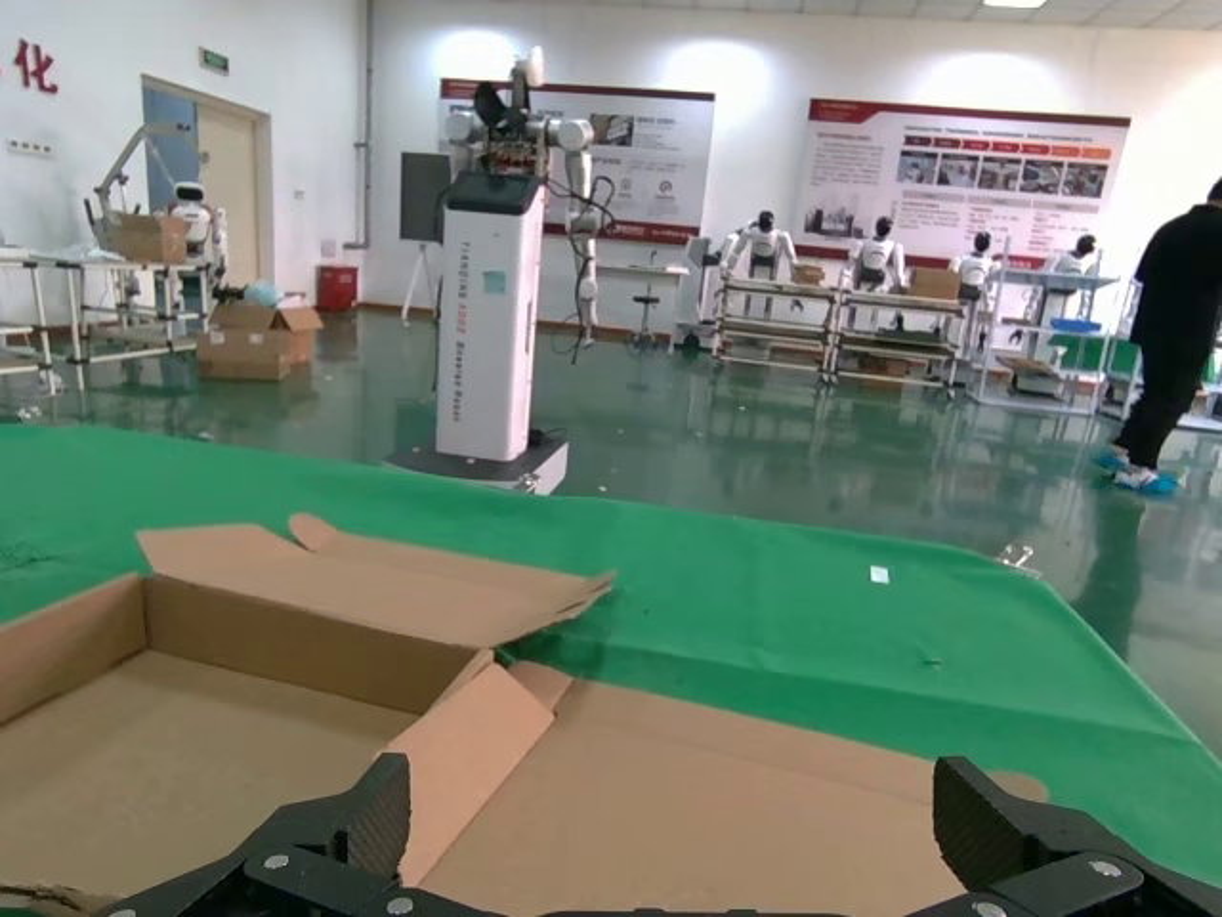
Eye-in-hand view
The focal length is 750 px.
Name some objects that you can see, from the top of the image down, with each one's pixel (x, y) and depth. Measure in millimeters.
- green exit sign: [210, 60]; 5367 mm
- red and white poster: [653, 146]; 6496 mm
- white humanoid robot: [505, 159]; 2485 mm
- red and white poster: [944, 176]; 6211 mm
- white humanoid robot: [207, 228]; 4943 mm
- brown cardboard box: [142, 239]; 4606 mm
- white humanoid robot: [766, 245]; 6169 mm
- white humanoid robot: [877, 264]; 6216 mm
- white humanoid robot: [974, 270]; 5871 mm
- brown cardboard box: [925, 281]; 6070 mm
- red box: [337, 285]; 6719 mm
- metal frame rack: [764, 333]; 6332 mm
- metal frame rack: [144, 333]; 5031 mm
- brown cardboard box: [245, 341]; 4840 mm
- metal frame rack: [10, 363]; 4299 mm
- open cardboard box: [153, 723]; 408 mm
- brown cardboard box: [151, 725]; 406 mm

